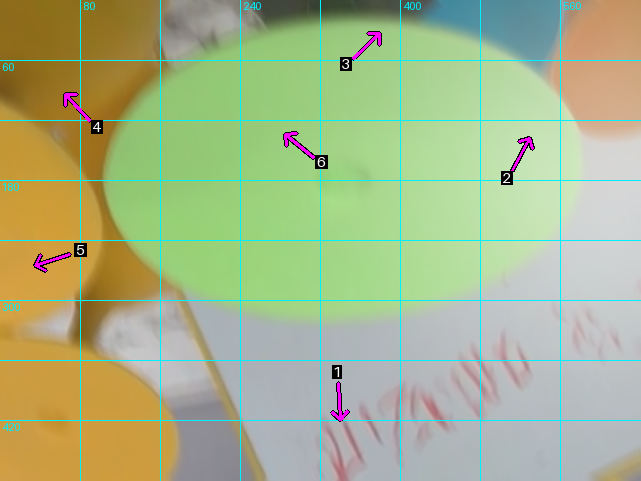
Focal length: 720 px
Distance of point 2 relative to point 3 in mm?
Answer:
30 millimeters.
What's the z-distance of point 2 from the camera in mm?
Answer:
106 millimeters.
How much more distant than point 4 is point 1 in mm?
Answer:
278 millimeters.
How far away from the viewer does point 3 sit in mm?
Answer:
91 millimeters.
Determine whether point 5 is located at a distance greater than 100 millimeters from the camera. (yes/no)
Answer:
Yes.
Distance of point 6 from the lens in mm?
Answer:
104 millimeters.
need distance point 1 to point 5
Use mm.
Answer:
350 millimeters.
